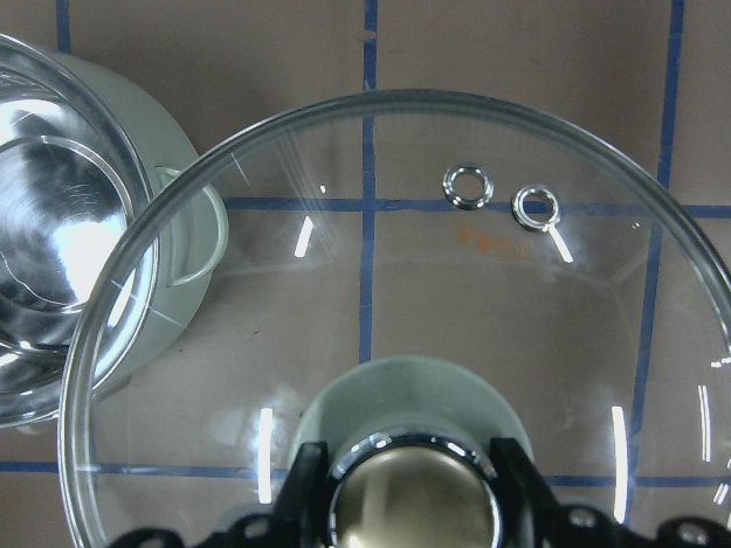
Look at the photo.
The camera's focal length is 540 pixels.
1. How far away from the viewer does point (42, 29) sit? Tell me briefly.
Estimated at 0.426 metres.
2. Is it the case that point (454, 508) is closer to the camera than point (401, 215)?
Yep
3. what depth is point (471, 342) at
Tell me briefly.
Around 0.456 metres.
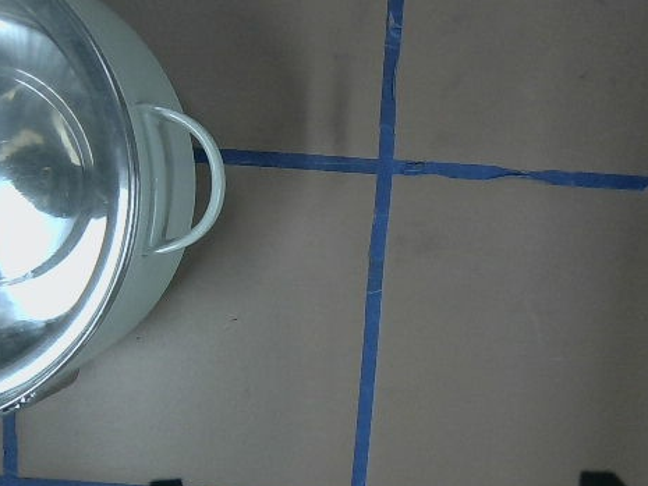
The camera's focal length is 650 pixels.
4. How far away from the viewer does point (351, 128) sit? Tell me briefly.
Estimated at 0.423 metres.
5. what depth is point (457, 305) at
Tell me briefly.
Around 0.437 metres.
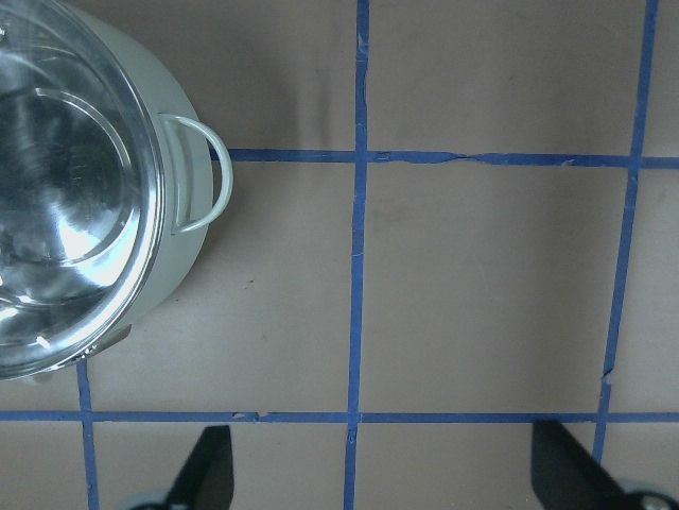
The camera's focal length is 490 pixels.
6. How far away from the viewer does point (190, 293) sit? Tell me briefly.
Estimated at 0.434 metres.
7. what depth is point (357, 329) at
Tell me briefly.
Around 0.444 metres.
